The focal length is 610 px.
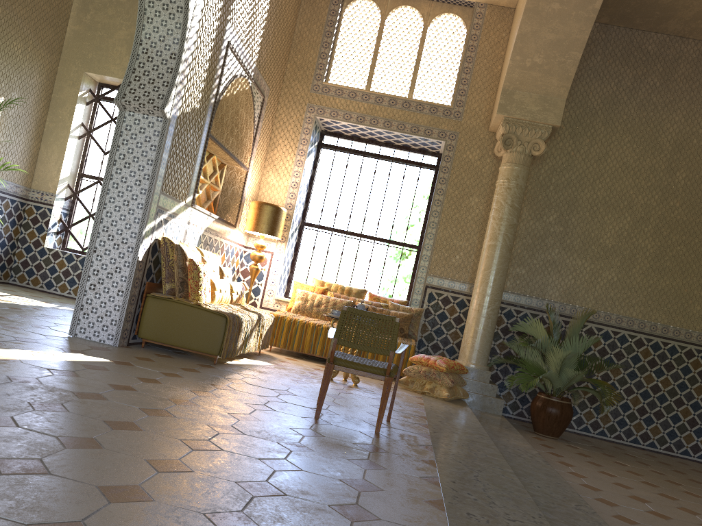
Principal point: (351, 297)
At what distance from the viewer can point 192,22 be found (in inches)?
322

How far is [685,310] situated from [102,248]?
10.9m

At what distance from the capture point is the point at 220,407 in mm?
5786

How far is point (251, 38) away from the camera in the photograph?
1058 centimetres

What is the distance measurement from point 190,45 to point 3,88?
6059 mm

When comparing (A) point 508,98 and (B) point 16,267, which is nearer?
(A) point 508,98

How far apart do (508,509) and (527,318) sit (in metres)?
8.38

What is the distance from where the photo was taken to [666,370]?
1218cm

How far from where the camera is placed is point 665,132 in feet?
40.4

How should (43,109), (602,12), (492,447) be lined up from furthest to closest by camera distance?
(43,109)
(602,12)
(492,447)

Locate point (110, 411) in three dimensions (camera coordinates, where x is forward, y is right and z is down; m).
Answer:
(4.77, -1.89, 0.91)

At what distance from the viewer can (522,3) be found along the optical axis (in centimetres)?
1107

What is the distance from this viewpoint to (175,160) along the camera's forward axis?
858cm

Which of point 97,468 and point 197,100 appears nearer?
point 97,468

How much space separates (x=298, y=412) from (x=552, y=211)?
27.1 feet

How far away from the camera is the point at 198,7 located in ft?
27.1

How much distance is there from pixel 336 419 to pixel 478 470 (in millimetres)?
1618

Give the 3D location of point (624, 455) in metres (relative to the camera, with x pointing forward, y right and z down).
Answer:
(10.94, 4.94, 2.85)

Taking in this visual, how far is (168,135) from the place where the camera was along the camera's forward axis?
821 centimetres

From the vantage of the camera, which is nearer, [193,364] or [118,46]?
[193,364]

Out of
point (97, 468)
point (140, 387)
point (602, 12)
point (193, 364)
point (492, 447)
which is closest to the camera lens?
point (97, 468)

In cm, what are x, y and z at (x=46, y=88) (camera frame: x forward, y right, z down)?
(1330, -667, -456)

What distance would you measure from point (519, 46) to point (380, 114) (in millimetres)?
3124
